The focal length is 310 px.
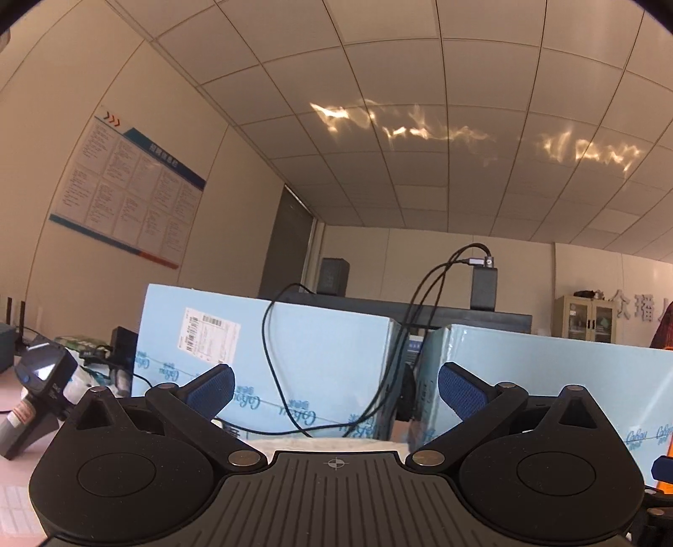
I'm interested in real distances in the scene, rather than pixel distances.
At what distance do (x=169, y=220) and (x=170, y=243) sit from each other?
6.95 inches

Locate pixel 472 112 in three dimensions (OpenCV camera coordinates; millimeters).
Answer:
(970, -1279, 1850)

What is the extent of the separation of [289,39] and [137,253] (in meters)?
1.74

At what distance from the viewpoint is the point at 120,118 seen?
1449 mm

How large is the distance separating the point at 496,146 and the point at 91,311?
3.19 meters

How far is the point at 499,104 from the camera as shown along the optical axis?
169.5 cm

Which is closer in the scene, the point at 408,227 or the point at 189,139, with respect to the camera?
the point at 189,139

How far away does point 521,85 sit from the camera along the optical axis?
1438 millimetres

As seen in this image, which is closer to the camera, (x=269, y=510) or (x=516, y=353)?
(x=269, y=510)

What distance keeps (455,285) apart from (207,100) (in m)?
3.50

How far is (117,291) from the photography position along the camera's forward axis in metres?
1.71

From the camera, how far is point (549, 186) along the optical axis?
2.41m

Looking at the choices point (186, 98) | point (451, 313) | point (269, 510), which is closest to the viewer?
point (269, 510)

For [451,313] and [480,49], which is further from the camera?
[480,49]

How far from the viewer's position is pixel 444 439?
0.07 m

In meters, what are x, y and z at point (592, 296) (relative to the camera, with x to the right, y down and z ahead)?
(3.150, 0.081, 2.943)

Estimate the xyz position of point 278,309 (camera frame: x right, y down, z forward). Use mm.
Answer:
(-82, 26, 424)

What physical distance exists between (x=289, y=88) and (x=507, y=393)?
8.074 ft

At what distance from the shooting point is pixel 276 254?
11.883 feet

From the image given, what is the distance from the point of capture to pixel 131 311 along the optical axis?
1.84 metres

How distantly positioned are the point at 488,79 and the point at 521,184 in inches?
53.54

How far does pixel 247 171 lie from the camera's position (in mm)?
2867

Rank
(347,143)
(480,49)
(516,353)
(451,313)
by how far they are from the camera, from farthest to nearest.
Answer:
(347,143) > (480,49) > (451,313) > (516,353)
